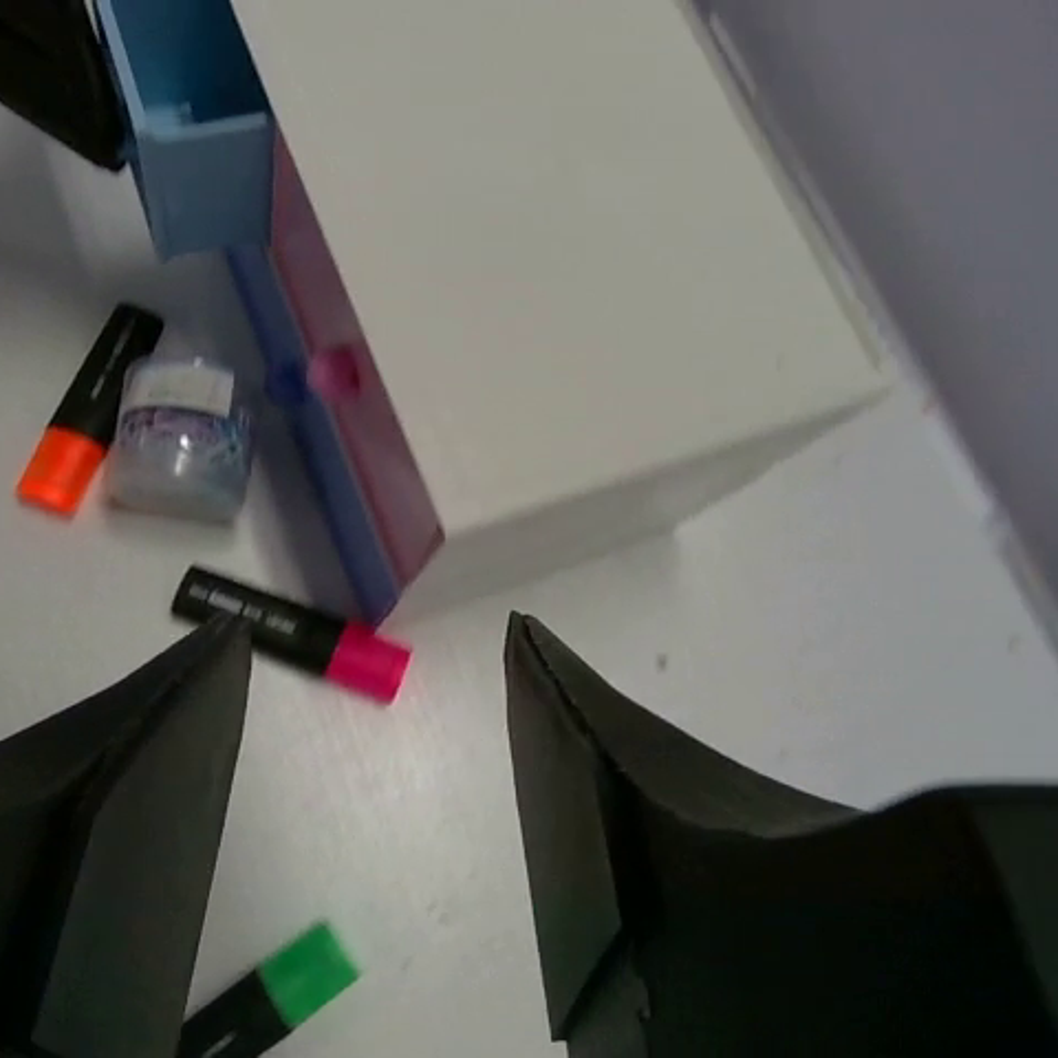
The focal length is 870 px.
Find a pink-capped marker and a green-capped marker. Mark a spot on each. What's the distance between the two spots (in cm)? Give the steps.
Pink-capped marker: pixel (344, 651), depth ≈ 37.2 cm
Green-capped marker: pixel (256, 1015), depth ≈ 32.7 cm
Offset in the image plane ≈ 13.7 cm
Depth offset = 37.2 - 32.7 = 4.5 cm
Total distance = √(offset in the image plane² + depth offset²) = √(13.7² + 4.5²) = 14.4 cm
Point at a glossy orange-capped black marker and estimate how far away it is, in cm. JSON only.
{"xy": [80, 435], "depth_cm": 37.9}
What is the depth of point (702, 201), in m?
0.30
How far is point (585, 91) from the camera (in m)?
0.30
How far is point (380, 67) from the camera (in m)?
0.29
